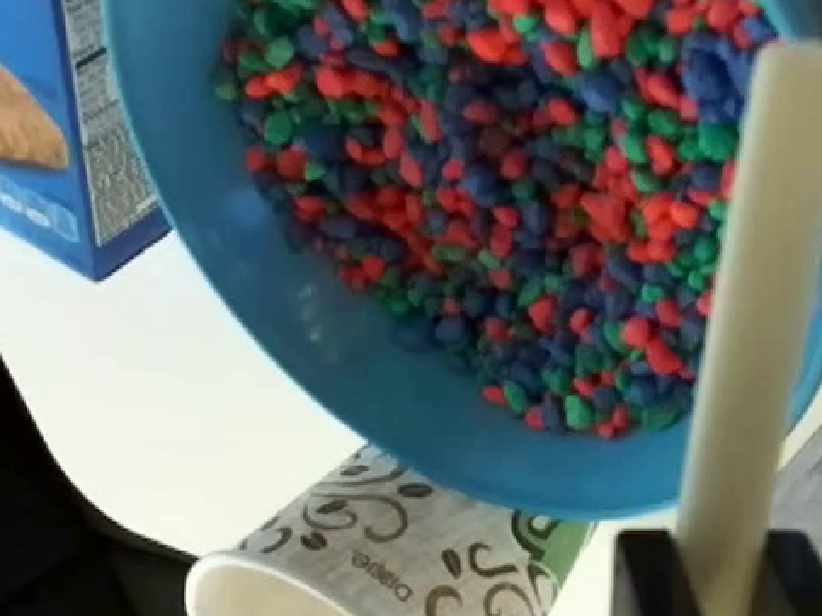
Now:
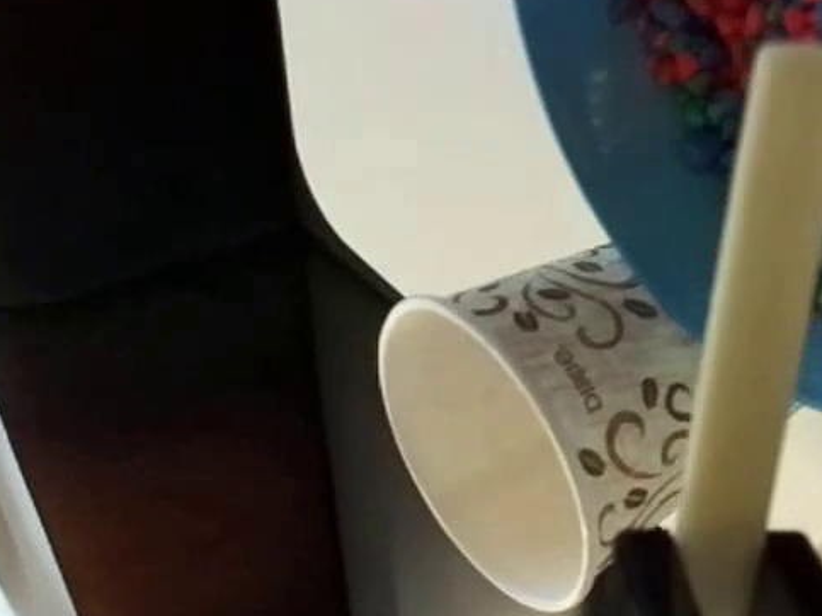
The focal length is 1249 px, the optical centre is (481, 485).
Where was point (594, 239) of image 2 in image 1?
[350, 444]
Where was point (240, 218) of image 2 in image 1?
[34, 547]
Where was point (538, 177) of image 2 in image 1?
[289, 407]
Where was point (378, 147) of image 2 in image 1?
[134, 433]
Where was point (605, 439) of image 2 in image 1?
out of view
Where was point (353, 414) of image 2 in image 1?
out of view
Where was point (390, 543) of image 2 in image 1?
out of view
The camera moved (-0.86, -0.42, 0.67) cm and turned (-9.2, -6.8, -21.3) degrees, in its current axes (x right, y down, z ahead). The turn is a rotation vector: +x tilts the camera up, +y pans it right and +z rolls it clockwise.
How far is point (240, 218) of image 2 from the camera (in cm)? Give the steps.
Match in image 1: (34, 547)
Lens distortion: small
With the camera's turn undone = (34, 547) rotated by (9.2, 6.8, 21.3) degrees = (231, 214)
Parallax in x = 231 - 240 = -9 px, too small to triangulate
Estimated depth ≈ 115.3 cm
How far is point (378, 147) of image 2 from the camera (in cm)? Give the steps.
Match in image 1: (134, 433)
Lens distortion: small
With the camera's turn undone = (134, 433) rotated by (9.2, 6.8, 21.3) degrees = (359, 140)
Parallax in x = 359 - 378 = -19 px
Pixels from centre = 359 - 481 = -122 px
Depth = (focal length * move right - pixels from centre * move ahead) / parallax = (1249 * (-0.86) - (-122) * 0.67) / (-19) = (-1074.14 - (-81.74)) / (-19) = -992.4 / (-19) = 52.2 cm
